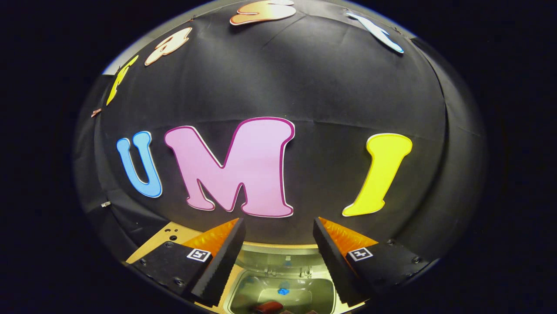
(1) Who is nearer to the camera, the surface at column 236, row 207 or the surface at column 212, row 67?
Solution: The surface at column 212, row 67
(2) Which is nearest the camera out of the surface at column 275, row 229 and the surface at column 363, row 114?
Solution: The surface at column 363, row 114
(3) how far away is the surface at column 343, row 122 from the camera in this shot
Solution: 25.7 cm
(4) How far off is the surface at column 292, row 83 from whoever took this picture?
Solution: 23.7 cm
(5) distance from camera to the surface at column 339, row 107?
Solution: 24.6 cm
